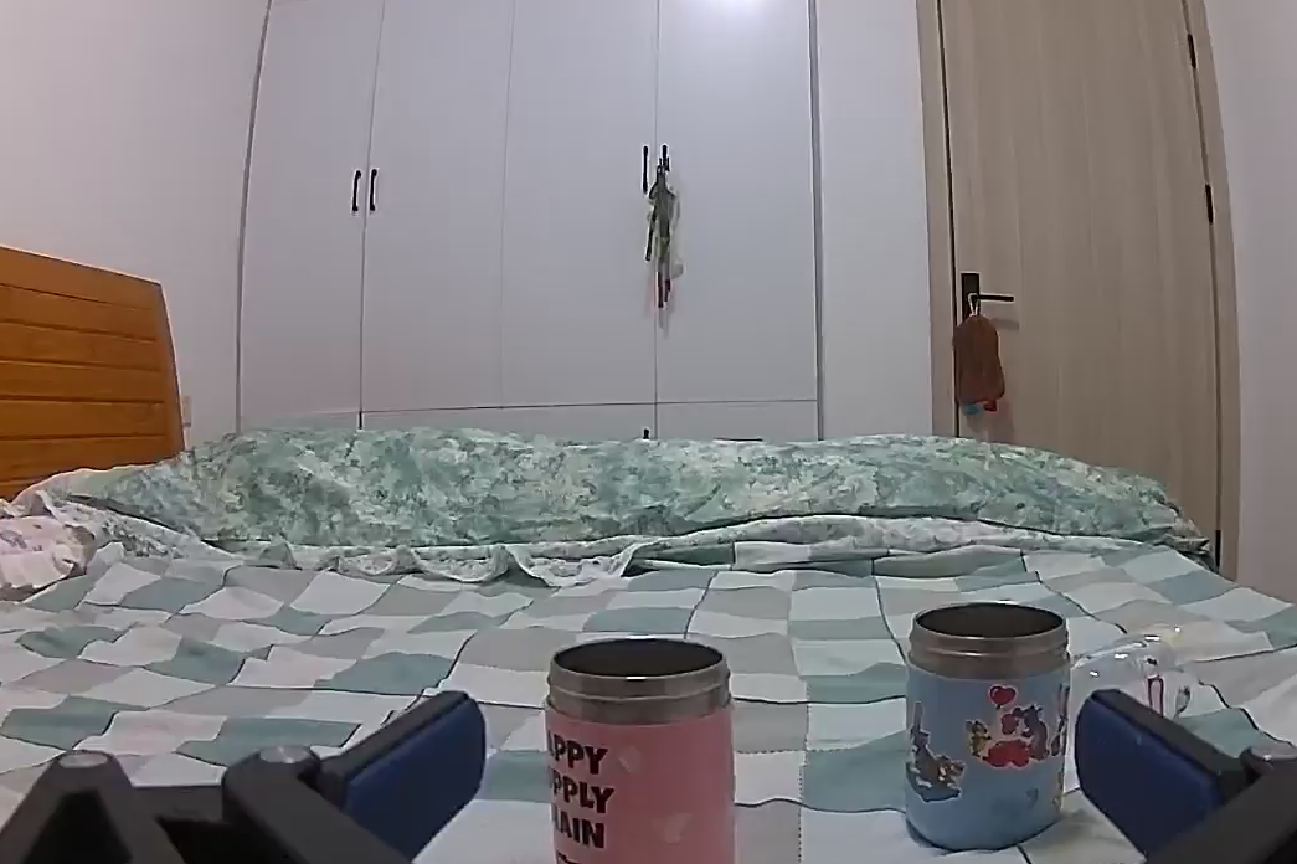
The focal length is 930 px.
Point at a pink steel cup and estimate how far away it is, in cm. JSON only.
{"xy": [642, 785], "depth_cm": 34.9}
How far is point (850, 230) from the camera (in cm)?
242.2
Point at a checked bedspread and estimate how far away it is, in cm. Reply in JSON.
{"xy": [292, 636], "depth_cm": 82.3}
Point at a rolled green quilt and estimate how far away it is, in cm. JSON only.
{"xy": [602, 499], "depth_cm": 129.3}
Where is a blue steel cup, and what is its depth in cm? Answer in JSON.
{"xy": [987, 731], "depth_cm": 40.5}
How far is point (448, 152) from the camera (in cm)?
238.9
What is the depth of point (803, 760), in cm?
52.6
